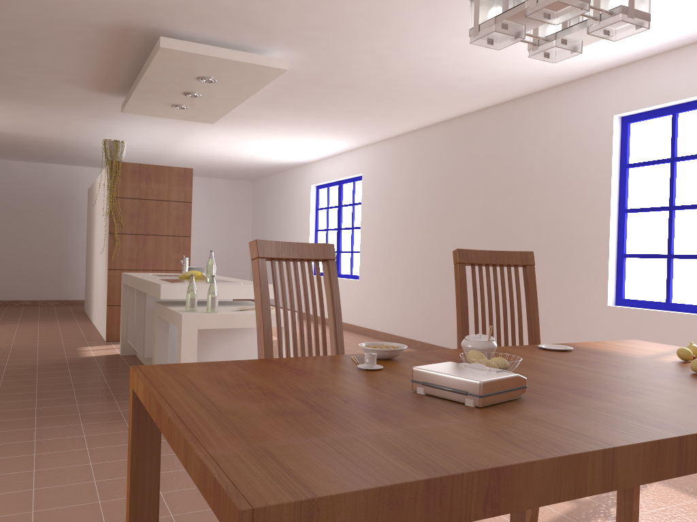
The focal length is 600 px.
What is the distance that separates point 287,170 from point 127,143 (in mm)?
2956

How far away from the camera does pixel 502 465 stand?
824mm

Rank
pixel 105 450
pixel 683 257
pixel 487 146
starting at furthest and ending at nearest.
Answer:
pixel 487 146
pixel 683 257
pixel 105 450

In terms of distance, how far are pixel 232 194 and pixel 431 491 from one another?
11.7m

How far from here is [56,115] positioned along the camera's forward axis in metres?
6.71

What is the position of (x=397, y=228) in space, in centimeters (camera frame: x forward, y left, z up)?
(724, -59, 39)

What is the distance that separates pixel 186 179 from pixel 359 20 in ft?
12.6

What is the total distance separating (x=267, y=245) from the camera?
1831mm

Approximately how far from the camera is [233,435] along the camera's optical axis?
36.3 inches

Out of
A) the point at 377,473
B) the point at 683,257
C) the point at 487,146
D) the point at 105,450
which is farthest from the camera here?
the point at 487,146

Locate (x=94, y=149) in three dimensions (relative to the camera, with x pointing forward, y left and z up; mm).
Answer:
(8968, 3767, 1653)

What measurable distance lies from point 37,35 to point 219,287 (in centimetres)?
217

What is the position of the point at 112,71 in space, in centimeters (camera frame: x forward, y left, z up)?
(501, 196, 157)

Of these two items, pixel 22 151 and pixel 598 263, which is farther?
pixel 22 151

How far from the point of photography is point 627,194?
4531 millimetres

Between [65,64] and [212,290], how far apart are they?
8.29 ft

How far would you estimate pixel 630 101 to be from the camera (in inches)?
173

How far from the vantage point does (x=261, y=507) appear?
665 mm

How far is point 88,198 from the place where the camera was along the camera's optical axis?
31.7 feet

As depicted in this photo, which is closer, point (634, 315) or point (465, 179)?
point (634, 315)

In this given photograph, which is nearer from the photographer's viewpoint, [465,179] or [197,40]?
[197,40]

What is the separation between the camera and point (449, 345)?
627 centimetres

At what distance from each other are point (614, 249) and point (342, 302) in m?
4.54
